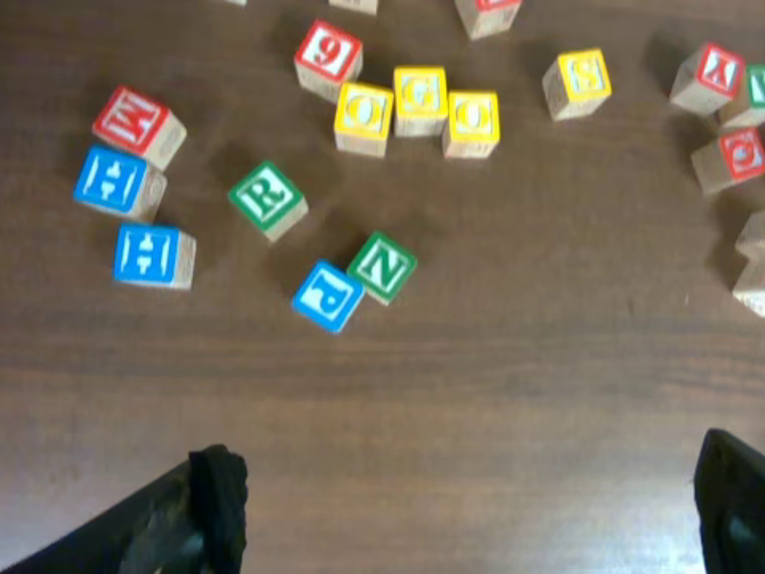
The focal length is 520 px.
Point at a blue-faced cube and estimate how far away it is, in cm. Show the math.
Position in the image: (330, 295)
Edges: (312, 322), (345, 272)
Size in the image = √((345 − 312)² + (322 − 272)²) = 60 px
True size ≈ 3.2 cm
Distance = focal length × true size / size in the image = 520 × 3.2 / 60 = 27.7 cm
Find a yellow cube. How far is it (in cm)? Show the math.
Position in the image: (472, 136)
Edges: (471, 91), (471, 157)
Size in the image = 157 − 91 = 66 px
True size ≈ 3.9 cm
Distance = focal length × true size / size in the image = 520 × 3.9 / 66 = 30.7 cm
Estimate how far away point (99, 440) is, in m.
0.288
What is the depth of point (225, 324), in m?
0.305
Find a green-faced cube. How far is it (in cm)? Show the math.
Position in the image: (383, 265)
Edges: (367, 289), (398, 244)
Size in the image = √((398 − 367)² + (289 − 244)²) = 55 px
True size ≈ 3.1 cm
Distance = focal length × true size / size in the image = 520 × 3.1 / 55 = 29.3 cm
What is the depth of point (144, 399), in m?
0.294
